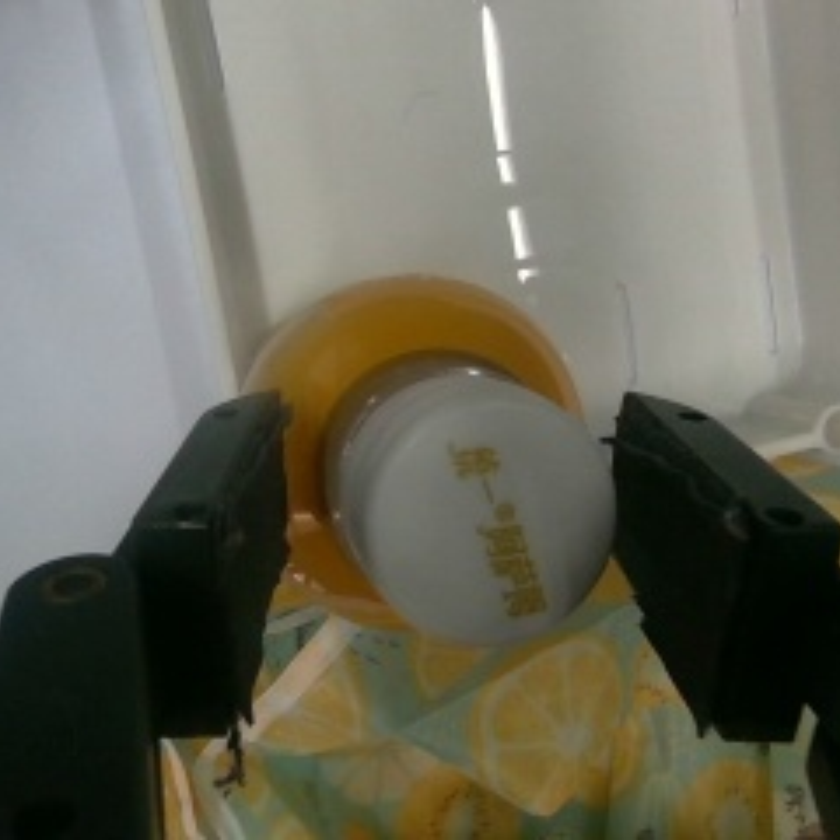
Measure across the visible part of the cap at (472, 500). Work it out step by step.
True size ≈ 3.0 cm
Edge pixels: (380, 594), (563, 410)
Size in the image = √((563 − 380)² + (594 − 410)²) = 260 px
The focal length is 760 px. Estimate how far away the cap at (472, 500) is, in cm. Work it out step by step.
Depth = focal length × true size ÷ size in the image = 760 × 3.0 ÷ 260 = 8.8 cm
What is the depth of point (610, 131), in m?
0.25
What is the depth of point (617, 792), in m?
0.27
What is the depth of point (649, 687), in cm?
21.6
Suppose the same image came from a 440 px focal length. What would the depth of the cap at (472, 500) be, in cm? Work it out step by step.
Depth = focal length × true size ÷ size in the image = 440 × 3.0 ÷ 260 = 5.1 cm
